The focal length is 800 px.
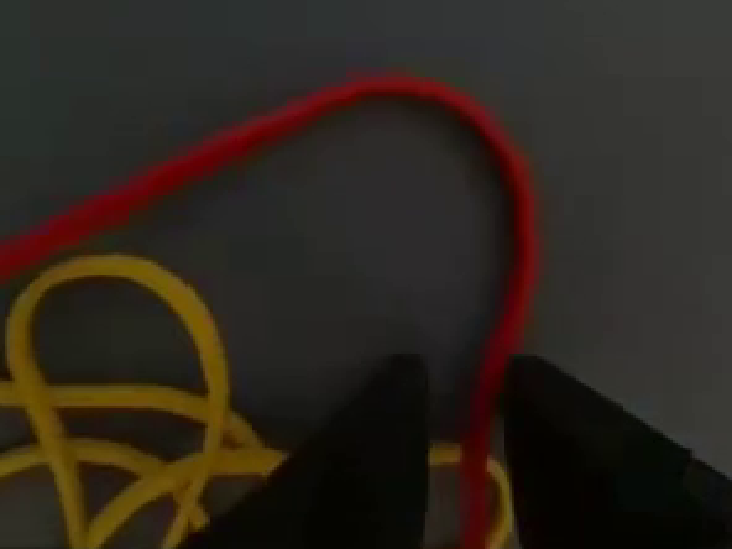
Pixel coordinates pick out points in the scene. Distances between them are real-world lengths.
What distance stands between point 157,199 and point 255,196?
11mm

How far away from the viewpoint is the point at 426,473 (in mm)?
96

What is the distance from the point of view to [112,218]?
3.47 inches

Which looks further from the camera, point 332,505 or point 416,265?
point 416,265

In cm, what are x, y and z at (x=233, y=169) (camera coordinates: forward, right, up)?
(8.8, -1.4, 1.1)

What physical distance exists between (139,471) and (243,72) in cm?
4.8

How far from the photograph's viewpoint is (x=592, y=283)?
0.327 ft

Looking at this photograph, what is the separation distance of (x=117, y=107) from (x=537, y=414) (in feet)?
0.180

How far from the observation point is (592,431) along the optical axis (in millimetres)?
80

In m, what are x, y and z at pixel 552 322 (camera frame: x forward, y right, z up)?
(0.101, 0.024, -0.006)

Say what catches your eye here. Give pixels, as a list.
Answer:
- red rubber band (189, 171)

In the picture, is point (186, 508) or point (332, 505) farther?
point (186, 508)

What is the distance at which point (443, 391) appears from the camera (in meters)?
0.102

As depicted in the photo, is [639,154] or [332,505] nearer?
[332,505]

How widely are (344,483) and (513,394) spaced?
1.27 inches

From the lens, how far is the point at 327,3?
83 mm

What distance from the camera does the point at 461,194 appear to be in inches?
3.67

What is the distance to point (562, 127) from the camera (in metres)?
0.091
